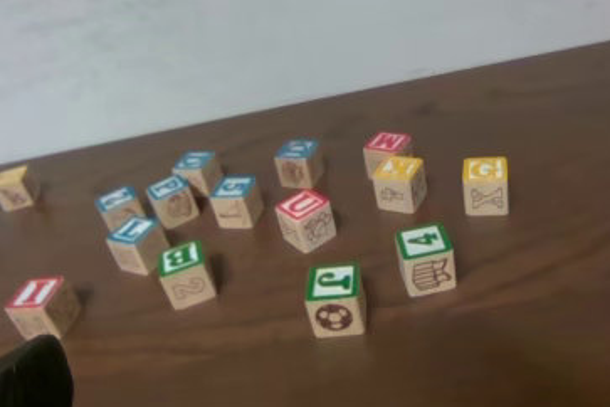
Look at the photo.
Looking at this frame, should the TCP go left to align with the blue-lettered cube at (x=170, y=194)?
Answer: yes
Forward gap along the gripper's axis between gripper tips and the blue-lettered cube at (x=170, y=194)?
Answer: 32.4 centimetres
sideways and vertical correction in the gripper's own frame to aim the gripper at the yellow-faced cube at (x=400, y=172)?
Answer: right: 5.0 centimetres, then down: 9.2 centimetres
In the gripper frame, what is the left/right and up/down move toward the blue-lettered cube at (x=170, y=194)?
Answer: left: 13.2 centimetres, then down: 12.5 centimetres
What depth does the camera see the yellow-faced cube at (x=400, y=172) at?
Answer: 40.2 centimetres
